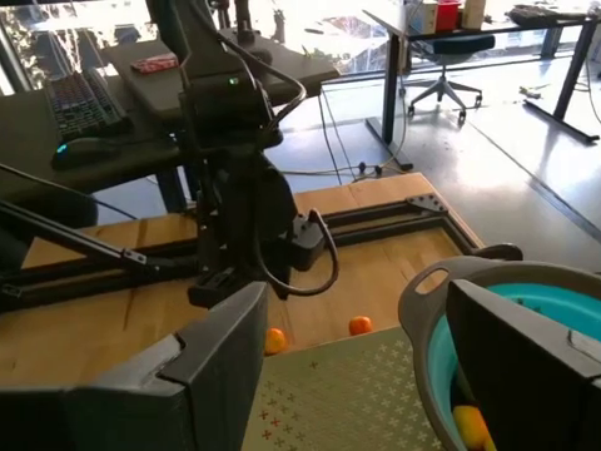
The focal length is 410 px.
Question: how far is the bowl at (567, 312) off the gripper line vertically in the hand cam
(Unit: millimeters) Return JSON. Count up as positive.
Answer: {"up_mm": -123}

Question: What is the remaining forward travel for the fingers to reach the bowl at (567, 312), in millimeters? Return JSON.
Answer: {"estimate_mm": 181}

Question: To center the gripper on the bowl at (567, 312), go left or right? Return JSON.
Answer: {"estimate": "right"}

